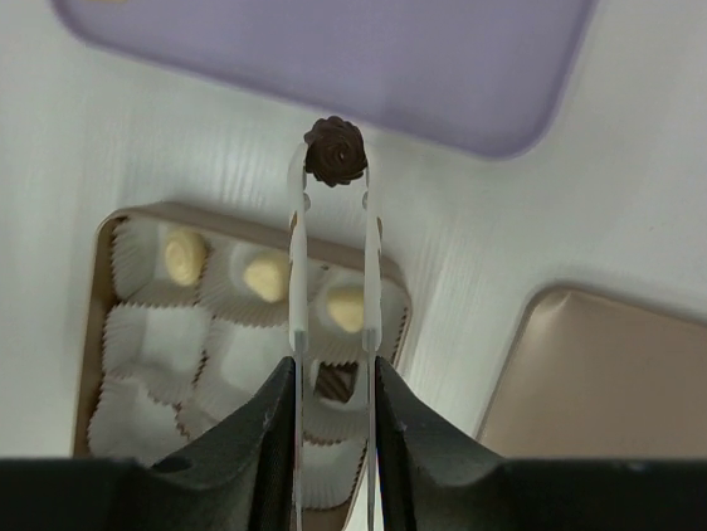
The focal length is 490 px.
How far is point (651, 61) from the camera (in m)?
0.28
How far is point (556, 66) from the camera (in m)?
0.29
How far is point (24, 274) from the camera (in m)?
0.34
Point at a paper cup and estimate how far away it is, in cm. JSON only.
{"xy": [331, 468], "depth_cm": 34.3}
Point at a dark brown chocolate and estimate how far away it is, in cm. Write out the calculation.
Pixel: (336, 160)
Edges: (327, 118), (339, 184)
Span in the image = sqrt((339 - 327)**2 + (184 - 118)**2) = 67 px
Actual span ~ 2.7 cm
Distance = focal length * actual span / span in the image = 490 * 2.7 / 67 = 19.7 cm
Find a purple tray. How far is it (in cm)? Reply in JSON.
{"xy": [457, 69], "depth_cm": 29.1}
